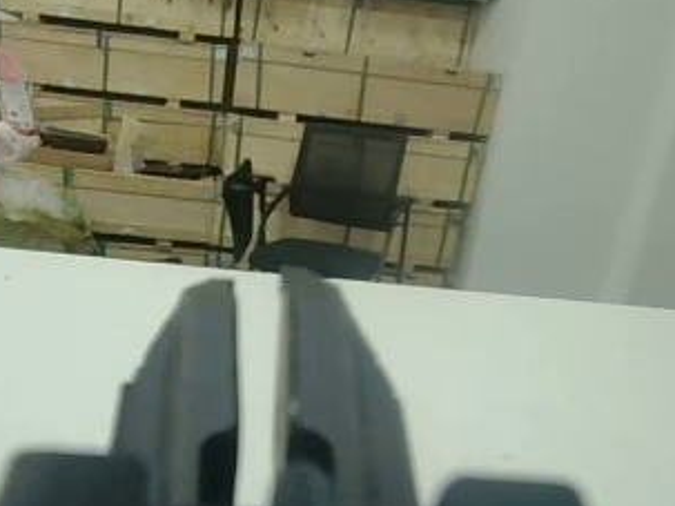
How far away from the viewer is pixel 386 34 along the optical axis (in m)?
2.59

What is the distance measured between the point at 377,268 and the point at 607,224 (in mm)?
859

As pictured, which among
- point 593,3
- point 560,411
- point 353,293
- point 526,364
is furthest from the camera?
point 593,3

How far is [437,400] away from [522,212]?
7.519 feet

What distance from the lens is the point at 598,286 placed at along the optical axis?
258.1cm

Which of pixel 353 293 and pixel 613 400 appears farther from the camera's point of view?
pixel 353 293

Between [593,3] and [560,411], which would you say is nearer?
[560,411]

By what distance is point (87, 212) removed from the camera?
249.4 cm

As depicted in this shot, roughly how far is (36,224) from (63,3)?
0.91 meters

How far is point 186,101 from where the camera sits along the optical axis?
259.4cm

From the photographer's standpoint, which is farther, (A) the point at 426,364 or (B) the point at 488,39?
(B) the point at 488,39

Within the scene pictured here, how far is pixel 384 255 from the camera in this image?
2.43 metres

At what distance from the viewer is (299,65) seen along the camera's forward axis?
101.42 inches

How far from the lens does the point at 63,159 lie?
102.55 inches

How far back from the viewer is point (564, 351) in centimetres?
53.0

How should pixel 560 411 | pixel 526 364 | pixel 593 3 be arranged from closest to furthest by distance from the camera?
pixel 560 411 < pixel 526 364 < pixel 593 3

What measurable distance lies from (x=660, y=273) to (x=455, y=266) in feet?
2.30

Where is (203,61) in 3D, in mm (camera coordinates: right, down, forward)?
(-511, -721, 2568)

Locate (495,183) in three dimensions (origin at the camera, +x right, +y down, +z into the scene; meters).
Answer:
(0.578, -0.246, 2.599)

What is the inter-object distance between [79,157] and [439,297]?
231.8cm

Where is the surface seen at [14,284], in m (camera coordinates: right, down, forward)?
(-0.252, 0.023, 0.489)

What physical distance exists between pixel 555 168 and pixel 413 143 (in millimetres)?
513

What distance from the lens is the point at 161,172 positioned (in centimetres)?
262.6
